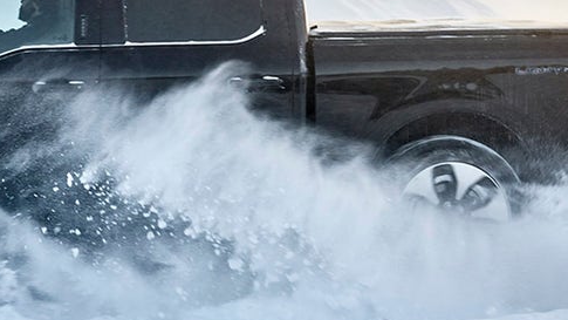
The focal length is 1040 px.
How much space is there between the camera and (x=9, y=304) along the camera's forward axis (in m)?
4.68

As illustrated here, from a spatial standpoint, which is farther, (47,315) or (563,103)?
(563,103)

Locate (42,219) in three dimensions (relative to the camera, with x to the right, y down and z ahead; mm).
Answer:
(-1145, 290, 4884)

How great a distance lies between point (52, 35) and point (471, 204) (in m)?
2.20

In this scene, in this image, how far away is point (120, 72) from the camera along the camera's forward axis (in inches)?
194

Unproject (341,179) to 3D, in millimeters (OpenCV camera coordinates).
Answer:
(270, 94, 5142)

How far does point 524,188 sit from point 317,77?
1151mm

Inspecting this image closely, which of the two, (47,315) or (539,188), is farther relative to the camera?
(539,188)

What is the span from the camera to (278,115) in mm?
5102

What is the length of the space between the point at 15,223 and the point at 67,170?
1.19ft

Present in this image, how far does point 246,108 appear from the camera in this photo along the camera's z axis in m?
5.06

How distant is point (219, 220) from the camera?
16.4 ft

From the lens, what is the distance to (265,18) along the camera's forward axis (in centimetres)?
516

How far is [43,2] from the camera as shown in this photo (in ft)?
16.4

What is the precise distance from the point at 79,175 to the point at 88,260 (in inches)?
18.0

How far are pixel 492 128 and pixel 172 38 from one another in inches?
64.5

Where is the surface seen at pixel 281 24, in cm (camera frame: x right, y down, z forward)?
(-1, -67, 516)

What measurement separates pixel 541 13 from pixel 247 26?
8067 centimetres

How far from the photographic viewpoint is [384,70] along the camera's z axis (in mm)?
5191

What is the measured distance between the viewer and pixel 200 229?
4983 millimetres
